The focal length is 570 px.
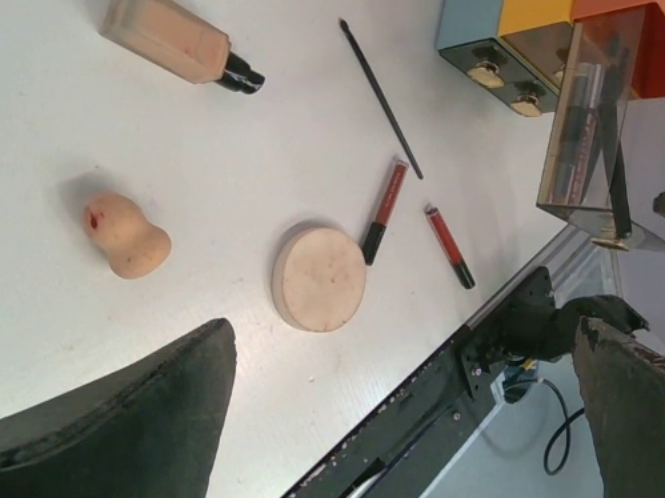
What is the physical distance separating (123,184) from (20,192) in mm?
57

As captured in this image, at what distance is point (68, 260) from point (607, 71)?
422 mm

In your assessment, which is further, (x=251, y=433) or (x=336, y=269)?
(x=336, y=269)

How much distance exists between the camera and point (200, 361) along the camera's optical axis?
12.7cm

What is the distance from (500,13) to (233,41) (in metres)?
0.242

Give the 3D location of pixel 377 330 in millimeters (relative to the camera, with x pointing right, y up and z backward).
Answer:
(44, -77, -536)

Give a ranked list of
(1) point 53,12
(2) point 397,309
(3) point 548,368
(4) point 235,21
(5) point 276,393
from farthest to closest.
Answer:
(3) point 548,368
(2) point 397,309
(5) point 276,393
(4) point 235,21
(1) point 53,12

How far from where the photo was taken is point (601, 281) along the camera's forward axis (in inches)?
32.79

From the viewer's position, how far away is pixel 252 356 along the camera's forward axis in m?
0.451

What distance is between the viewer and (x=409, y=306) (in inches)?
22.16

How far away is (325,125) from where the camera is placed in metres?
0.485

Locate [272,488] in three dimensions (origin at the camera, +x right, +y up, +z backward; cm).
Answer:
(-4.7, -19.4, -46.9)

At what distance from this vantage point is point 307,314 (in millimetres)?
466

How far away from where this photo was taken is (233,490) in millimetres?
446

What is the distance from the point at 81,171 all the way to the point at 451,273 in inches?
14.52

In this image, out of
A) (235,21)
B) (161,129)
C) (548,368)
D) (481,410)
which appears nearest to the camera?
(161,129)

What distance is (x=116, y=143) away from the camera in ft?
1.247

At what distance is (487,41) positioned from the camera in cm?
51.3

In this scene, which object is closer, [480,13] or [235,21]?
[235,21]

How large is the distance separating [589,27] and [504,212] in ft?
0.843

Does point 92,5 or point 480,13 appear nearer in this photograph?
point 92,5

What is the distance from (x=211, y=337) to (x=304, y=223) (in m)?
0.344

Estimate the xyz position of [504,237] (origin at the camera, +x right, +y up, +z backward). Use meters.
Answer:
(0.205, 0.014, -0.662)
